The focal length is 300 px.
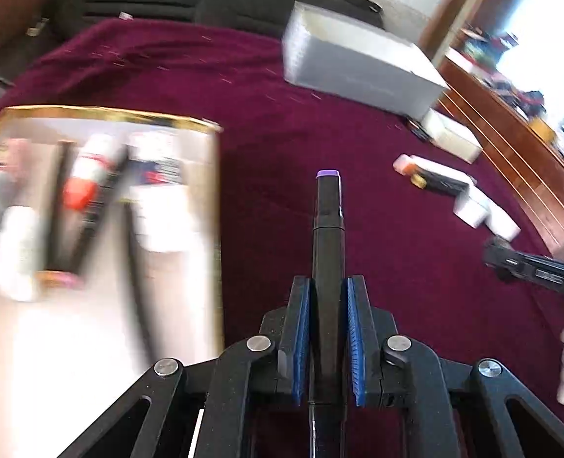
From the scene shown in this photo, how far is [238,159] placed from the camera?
0.302 m

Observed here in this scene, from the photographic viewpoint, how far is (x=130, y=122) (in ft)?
0.768

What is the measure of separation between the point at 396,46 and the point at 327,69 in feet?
0.864

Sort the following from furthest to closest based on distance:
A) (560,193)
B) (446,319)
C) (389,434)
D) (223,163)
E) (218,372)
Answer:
(560,193)
(223,163)
(446,319)
(389,434)
(218,372)

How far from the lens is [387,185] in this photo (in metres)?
0.354

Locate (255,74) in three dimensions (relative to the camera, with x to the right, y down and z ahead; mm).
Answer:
(-51, -253, 446)

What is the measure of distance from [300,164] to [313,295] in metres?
0.236

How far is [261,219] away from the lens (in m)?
0.261

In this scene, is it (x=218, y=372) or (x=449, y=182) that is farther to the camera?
(x=449, y=182)

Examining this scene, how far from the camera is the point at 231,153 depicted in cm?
30.6

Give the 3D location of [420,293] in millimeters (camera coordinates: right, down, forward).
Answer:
(129, 63, 257)

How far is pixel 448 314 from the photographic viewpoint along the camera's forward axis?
0.808 feet

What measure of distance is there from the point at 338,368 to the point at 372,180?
0.952 feet

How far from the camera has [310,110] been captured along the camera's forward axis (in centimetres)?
42.1

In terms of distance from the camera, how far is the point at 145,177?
0.204 meters

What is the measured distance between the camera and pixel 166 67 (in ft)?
1.261

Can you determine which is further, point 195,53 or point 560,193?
point 560,193

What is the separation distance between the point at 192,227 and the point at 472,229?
0.359 metres

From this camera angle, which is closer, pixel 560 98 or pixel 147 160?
pixel 147 160

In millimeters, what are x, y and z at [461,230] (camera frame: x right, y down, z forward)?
(233, 6, 341)

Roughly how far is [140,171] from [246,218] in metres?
0.098

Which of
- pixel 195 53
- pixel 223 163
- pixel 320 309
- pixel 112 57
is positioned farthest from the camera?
pixel 195 53

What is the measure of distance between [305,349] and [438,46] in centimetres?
185.8
